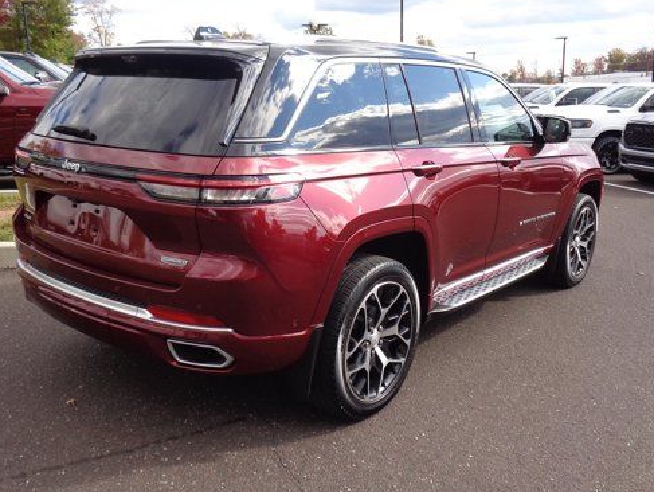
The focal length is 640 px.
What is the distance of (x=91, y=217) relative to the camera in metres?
2.86

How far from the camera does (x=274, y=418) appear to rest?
10.6 ft

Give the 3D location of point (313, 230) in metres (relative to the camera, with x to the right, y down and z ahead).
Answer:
(-0.06, -0.07, 2.73)

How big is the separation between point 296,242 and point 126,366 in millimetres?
1616

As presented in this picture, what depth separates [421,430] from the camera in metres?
3.19

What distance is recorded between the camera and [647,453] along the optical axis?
307 cm

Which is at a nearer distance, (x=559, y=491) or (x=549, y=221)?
(x=559, y=491)

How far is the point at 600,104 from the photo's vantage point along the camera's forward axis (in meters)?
13.8

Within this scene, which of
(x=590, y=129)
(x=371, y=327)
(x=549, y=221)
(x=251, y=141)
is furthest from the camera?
(x=590, y=129)

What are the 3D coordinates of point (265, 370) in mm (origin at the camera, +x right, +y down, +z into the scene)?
(-272, 544, 2824)

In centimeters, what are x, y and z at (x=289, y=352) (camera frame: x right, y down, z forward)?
(-17, 47, 283)

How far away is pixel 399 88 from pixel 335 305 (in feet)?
4.27

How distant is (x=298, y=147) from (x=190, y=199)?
55 cm

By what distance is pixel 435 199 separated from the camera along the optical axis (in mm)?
3471

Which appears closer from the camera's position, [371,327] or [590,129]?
[371,327]

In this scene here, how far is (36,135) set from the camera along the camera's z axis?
3.20m

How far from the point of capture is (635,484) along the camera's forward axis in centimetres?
284

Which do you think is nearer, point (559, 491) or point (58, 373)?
point (559, 491)

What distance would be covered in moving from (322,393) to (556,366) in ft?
5.46

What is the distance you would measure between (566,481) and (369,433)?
88cm

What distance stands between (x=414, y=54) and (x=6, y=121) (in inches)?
235

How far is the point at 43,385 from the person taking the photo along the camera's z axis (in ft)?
11.2

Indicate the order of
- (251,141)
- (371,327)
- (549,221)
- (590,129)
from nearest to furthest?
(251,141), (371,327), (549,221), (590,129)
